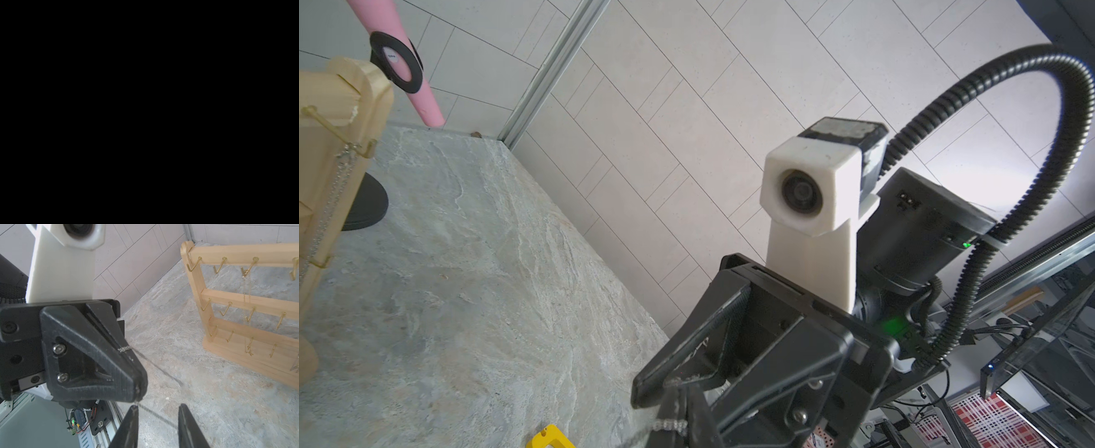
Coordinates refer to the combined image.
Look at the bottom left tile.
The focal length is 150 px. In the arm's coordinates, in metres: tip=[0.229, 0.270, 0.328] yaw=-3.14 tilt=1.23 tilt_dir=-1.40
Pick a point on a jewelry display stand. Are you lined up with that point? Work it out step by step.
Jewelry display stand: at (253, 253)
Spot straight below the gripper: (158, 410)
Gap right in the image ≈ 0.116 m
Gap up in the image ≈ 0.168 m
Image right, in the arm's axes = (cos(yaw), sin(yaw)) = (cos(-3.14), sin(-3.14)) = (-1.000, -0.002)
Image up, in the arm's axes = (-sin(yaw), cos(yaw)) = (0.002, -1.000)
Move = gap right × image right + gap up × image up = 0.116 × (-1.000, -0.002) + 0.168 × (0.002, -1.000) = (-0.116, -0.168) m
Goal = tip + move = (0.229, 0.270) + (-0.116, -0.168) = (0.113, 0.102) m
Distance to move = √((-0.116)² + (-0.168)²) = 0.204 m
Lined up (within 0.02 m)? 0.204 ≥ 0.02, so no
